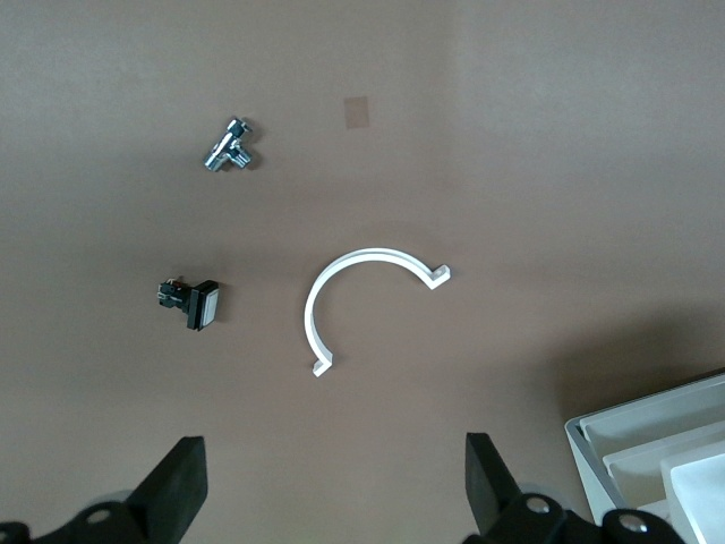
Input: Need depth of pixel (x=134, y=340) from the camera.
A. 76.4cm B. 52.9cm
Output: B.
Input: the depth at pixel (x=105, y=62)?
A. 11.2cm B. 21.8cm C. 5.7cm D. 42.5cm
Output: D.
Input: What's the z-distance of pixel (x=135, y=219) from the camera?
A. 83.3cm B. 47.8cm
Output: B.
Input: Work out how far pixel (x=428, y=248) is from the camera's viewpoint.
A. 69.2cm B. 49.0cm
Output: B.
